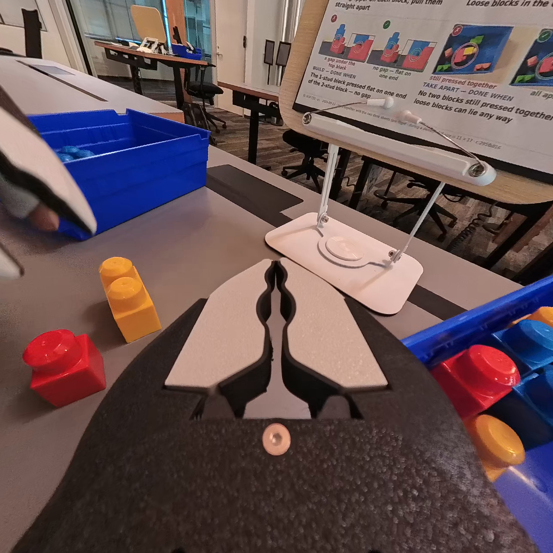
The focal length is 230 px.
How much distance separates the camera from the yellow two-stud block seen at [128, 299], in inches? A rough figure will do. roughly 8 in
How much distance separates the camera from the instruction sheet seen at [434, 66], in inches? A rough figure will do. roughly 9 in
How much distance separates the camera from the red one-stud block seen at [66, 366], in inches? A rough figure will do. roughly 6 in
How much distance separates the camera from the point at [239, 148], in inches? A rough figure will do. roughly 126 in
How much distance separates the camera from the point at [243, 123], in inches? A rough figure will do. roughly 175 in
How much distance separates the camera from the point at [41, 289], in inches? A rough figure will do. roughly 10 in
